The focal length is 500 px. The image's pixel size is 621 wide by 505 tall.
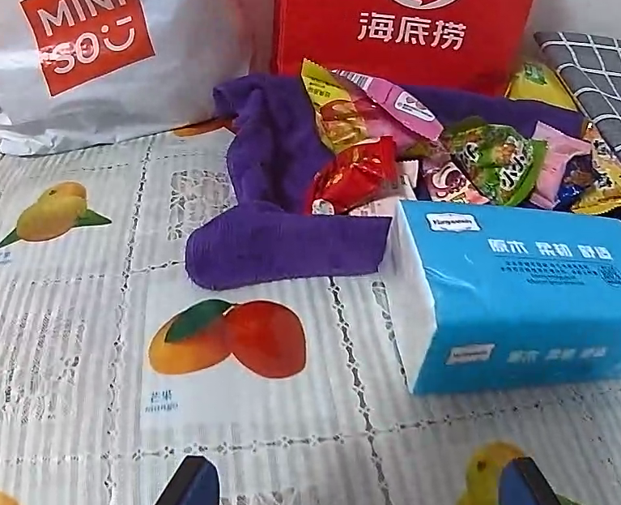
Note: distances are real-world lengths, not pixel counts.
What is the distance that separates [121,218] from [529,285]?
25.8cm

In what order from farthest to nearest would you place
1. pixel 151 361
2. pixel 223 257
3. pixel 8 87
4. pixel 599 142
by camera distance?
pixel 599 142, pixel 8 87, pixel 223 257, pixel 151 361

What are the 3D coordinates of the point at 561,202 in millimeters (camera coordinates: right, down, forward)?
(194, -45, 355)

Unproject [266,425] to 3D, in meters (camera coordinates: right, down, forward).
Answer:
(-0.021, 0.079, 0.219)

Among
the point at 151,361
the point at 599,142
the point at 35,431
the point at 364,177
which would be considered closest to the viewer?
the point at 35,431

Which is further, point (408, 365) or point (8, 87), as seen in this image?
point (8, 87)

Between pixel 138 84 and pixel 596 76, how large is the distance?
0.468 metres

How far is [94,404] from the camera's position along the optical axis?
22.0 cm

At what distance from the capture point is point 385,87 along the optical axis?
1.092 feet

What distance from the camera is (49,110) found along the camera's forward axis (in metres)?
0.354

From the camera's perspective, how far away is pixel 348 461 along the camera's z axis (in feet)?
0.682

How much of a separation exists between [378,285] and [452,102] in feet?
0.781

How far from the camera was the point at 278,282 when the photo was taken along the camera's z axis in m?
0.289

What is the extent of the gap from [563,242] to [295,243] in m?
0.147

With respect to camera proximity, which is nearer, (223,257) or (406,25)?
(223,257)

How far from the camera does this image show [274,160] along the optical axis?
13.81 inches

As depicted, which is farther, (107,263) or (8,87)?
(8,87)

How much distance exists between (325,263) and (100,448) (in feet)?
0.520

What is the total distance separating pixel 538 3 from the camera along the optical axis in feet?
1.628

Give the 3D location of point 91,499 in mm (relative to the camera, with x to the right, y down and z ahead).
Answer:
(-99, 103, 184)

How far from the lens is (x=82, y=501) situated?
7.22 inches

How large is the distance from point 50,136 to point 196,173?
0.479ft

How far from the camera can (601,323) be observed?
0.701 ft
